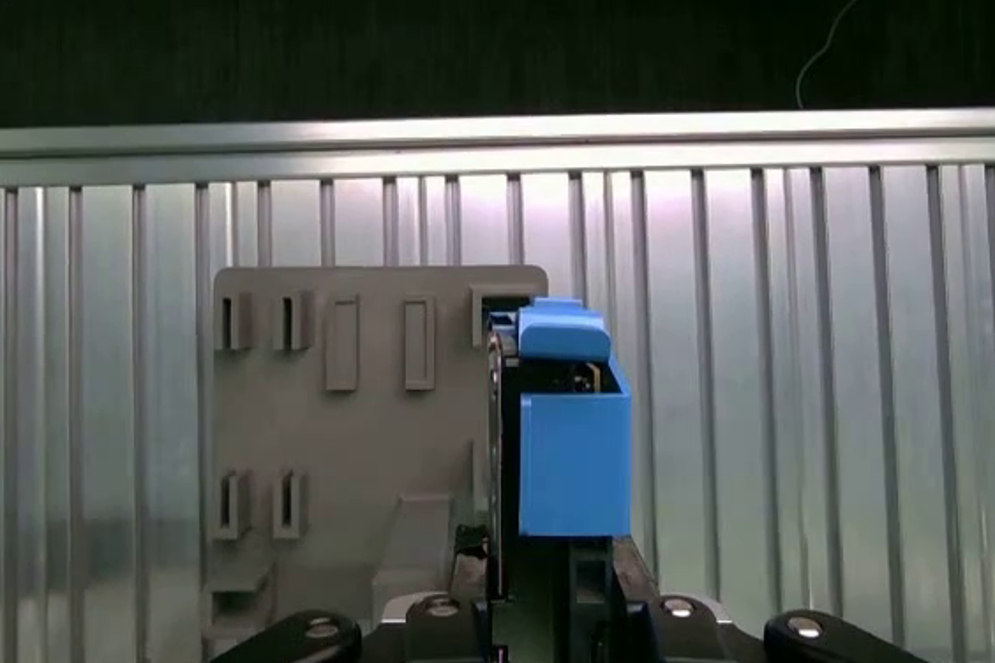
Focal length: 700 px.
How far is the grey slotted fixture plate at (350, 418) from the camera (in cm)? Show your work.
Actual size ≈ 21.4 cm
Edges: (368, 618), (380, 269)
Size in the image = sqrt((380 - 368)^2 + (618 - 269)^2) = 349 px
Distance from the camera = focal length * actual size / size in the image = 700 * 21.4 / 349 = 42.9 cm
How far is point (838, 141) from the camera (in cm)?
45.7
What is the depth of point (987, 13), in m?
1.302
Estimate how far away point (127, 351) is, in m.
0.433
